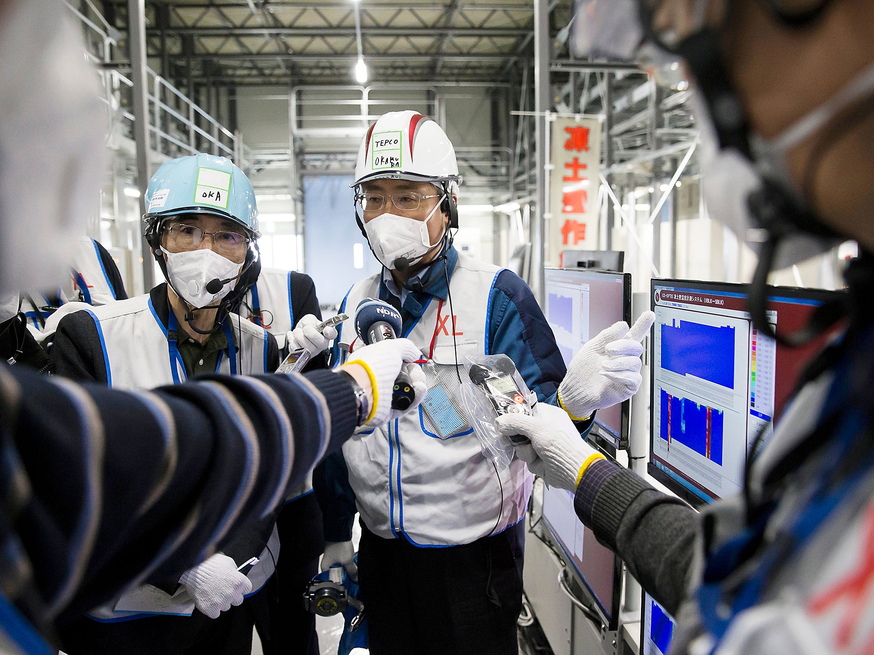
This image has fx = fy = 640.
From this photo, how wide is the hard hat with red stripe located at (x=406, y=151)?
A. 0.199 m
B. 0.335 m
A.
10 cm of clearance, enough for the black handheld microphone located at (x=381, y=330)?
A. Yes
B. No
A.
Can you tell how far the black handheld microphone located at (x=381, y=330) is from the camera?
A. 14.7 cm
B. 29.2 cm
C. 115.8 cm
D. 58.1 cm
C.
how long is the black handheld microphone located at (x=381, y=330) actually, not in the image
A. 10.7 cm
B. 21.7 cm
B.
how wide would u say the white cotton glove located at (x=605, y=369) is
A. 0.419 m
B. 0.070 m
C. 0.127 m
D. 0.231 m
C.
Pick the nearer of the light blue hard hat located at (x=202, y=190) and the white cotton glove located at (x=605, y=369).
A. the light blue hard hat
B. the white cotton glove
B.
